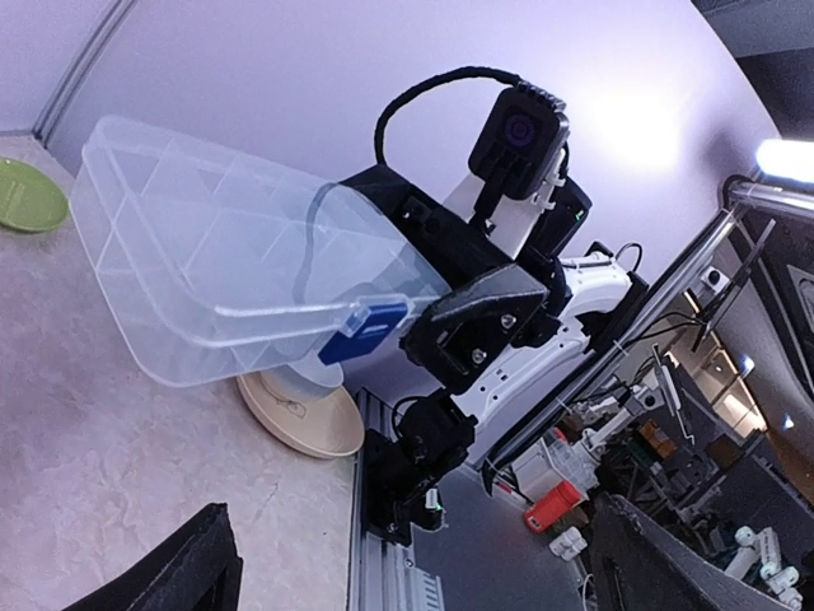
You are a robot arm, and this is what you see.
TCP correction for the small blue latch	left by 7 millimeters, up by 33 millimeters
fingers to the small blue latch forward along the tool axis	40 millimeters
